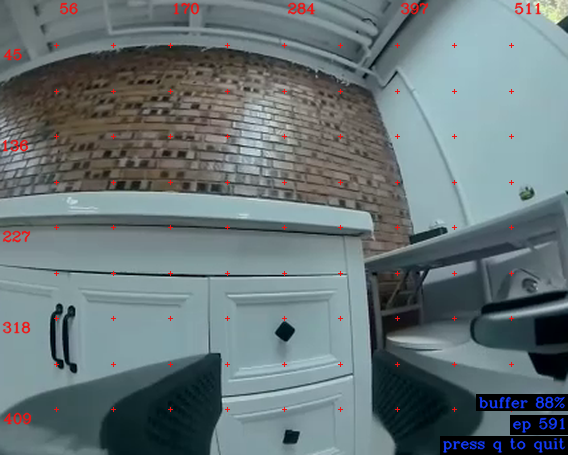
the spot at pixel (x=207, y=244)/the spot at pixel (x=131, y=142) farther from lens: the spot at pixel (x=131, y=142)
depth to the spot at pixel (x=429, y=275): 98.7 cm
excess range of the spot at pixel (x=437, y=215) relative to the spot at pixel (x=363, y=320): 64.2 cm
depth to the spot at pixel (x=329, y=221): 41.5 cm
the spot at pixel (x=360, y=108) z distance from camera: 149.8 cm
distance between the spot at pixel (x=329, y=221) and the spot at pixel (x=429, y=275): 99.4 cm
